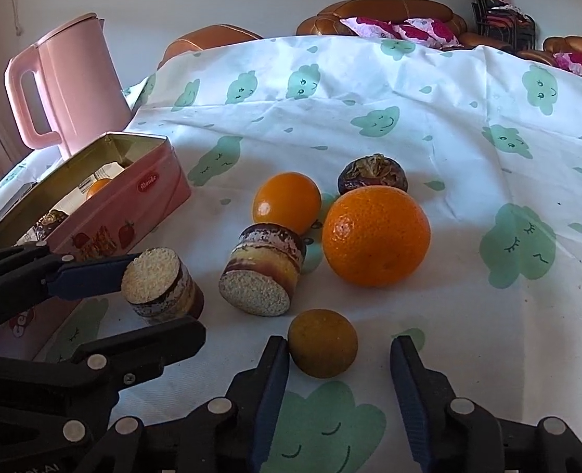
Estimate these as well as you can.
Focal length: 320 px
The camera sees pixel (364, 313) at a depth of 5 in.
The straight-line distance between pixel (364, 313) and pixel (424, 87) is 11 in.
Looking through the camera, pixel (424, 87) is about 12 in away.
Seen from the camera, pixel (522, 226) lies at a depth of 5 in.
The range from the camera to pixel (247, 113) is 14 in.
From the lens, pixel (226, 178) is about 10 in away.
